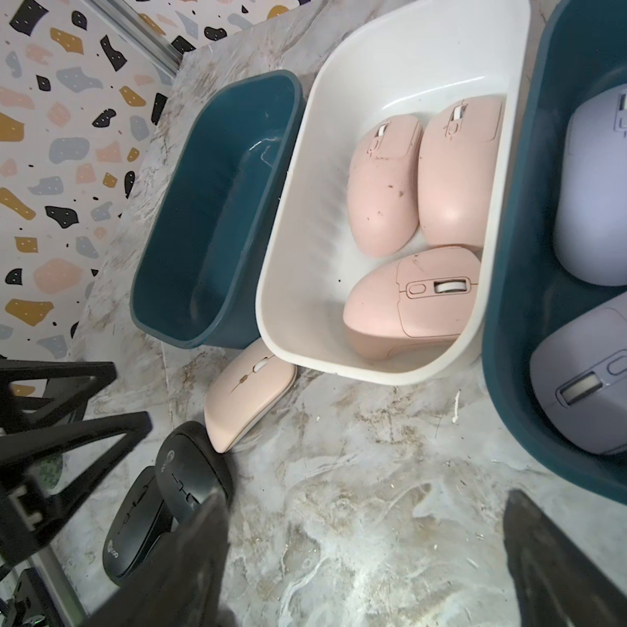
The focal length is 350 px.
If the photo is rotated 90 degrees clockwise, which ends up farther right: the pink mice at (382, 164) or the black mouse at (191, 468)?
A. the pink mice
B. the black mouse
A.
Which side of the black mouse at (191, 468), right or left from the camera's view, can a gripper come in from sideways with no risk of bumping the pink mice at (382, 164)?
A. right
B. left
B.
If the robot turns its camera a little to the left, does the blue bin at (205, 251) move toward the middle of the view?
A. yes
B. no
A.
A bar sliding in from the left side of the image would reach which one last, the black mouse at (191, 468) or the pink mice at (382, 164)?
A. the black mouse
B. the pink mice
B.
